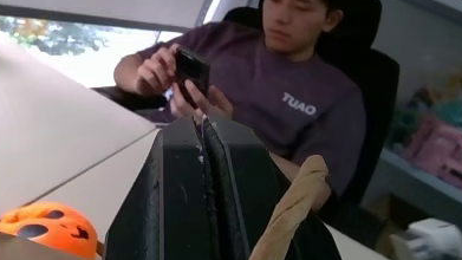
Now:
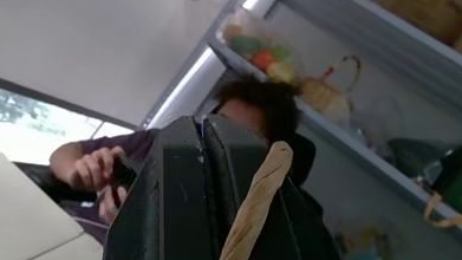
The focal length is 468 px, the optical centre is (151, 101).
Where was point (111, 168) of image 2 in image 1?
[174, 65]
